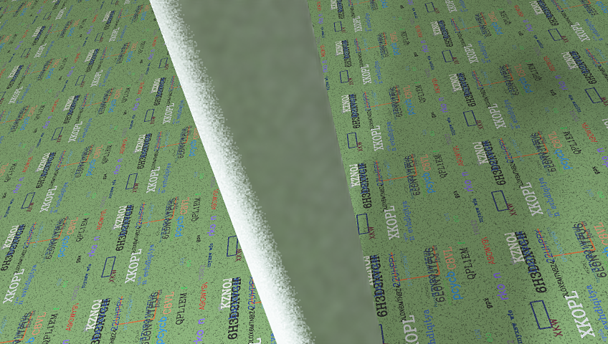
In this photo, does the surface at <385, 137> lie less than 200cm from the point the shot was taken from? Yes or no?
yes
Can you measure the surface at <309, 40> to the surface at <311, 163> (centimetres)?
about 4.7cm
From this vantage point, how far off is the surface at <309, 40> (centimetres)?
about 23.4cm
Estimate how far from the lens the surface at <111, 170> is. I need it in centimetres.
about 91.9cm
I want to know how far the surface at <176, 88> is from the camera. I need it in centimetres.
about 104.7cm
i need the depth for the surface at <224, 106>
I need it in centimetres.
about 23.1cm
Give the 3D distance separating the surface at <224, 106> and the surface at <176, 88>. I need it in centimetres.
about 84.2cm
